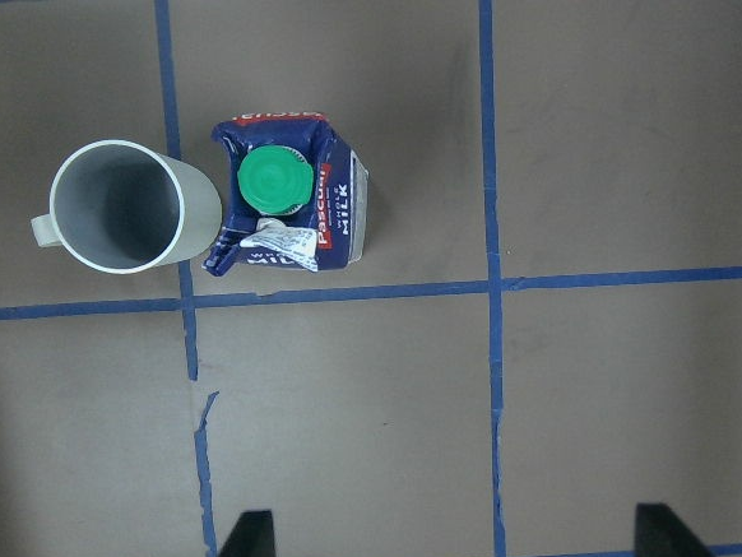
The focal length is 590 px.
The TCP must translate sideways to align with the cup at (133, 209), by 22.6 cm to the left.
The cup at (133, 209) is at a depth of 45.8 cm.
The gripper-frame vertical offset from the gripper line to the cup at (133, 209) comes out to 10.5 cm up.
